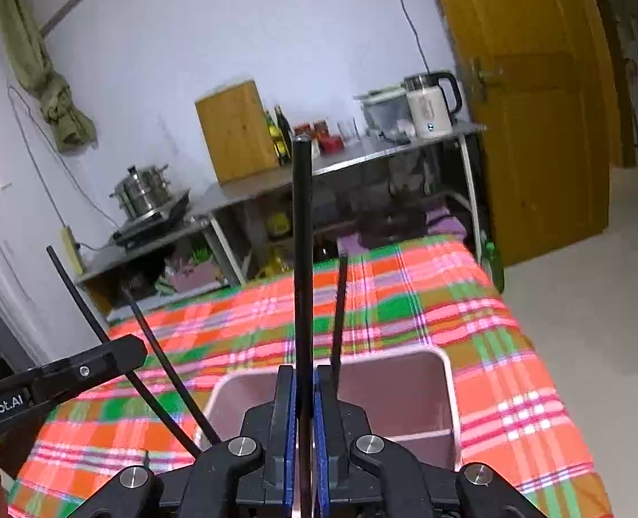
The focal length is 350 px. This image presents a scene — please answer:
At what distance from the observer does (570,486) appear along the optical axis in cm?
17.0

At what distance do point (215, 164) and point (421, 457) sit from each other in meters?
1.635

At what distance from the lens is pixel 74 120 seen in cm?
136.5

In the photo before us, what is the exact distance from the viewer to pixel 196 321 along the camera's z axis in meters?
0.601

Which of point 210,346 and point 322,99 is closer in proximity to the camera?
point 210,346

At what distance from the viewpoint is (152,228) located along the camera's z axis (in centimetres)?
130.7

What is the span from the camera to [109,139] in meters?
1.511

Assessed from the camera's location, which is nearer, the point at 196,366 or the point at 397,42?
the point at 196,366

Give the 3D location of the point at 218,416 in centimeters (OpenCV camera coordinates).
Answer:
(-6.5, 10.2, 20.5)

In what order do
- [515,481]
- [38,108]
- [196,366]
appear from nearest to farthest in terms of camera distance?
[515,481] → [196,366] → [38,108]

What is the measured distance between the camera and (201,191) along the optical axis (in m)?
1.673

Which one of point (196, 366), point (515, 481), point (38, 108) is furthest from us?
point (38, 108)

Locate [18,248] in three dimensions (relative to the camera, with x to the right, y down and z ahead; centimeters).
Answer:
(-119.9, -7.6, 102.1)

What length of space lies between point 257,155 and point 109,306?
1.014 meters

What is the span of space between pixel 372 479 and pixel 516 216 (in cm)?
162.6

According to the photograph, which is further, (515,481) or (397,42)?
(397,42)

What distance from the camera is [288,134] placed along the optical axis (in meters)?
1.534

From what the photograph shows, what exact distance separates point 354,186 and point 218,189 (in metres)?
0.619

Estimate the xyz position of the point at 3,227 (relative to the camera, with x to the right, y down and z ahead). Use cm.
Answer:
(-123.9, -16.3, 95.8)

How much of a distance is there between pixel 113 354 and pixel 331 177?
149.6 cm

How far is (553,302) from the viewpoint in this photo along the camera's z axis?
123.3 cm

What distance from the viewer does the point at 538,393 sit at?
0.257 m

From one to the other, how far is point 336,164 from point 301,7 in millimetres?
847
